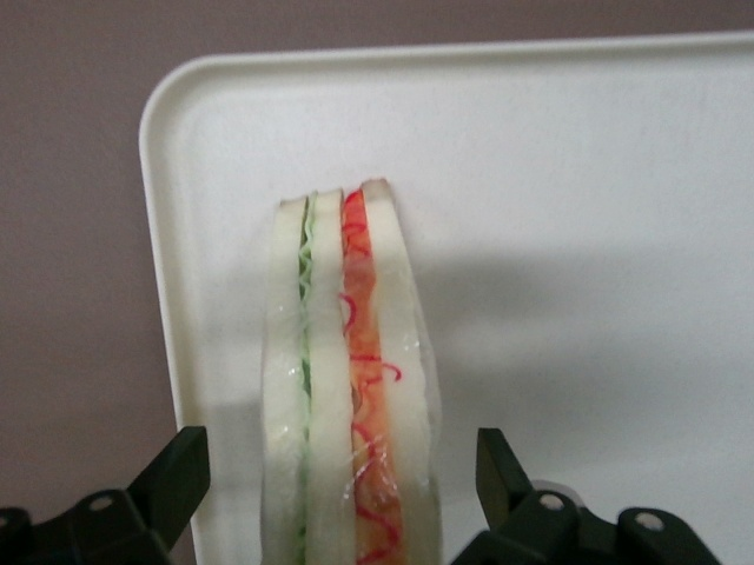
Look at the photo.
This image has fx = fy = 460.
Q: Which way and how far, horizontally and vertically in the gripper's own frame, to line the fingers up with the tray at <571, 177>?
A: 0.095 meters right and 0.094 meters up
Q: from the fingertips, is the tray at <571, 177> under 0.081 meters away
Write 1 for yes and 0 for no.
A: 0
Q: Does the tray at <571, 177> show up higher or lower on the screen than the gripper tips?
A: higher
